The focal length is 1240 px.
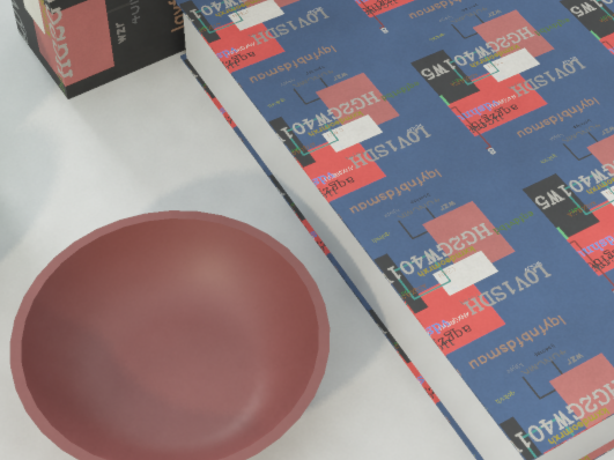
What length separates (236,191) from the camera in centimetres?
39.6

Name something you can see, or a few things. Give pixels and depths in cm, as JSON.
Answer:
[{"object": "bowl", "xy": [169, 345], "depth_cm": 35.5}]

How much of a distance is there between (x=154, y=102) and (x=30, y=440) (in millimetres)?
129

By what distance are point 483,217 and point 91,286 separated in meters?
0.114

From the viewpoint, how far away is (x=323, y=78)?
39.0 cm

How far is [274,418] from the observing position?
1.084 feet

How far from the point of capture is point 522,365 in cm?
32.7

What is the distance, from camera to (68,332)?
0.350m

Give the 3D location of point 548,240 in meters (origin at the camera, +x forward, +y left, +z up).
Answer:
(0.352, -0.069, -0.003)

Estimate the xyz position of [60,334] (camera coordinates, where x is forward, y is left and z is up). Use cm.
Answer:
(34.8, 6.9, -2.9)

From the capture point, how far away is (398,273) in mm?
344

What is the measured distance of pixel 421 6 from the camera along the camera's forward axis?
411mm

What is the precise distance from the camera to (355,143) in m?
0.373
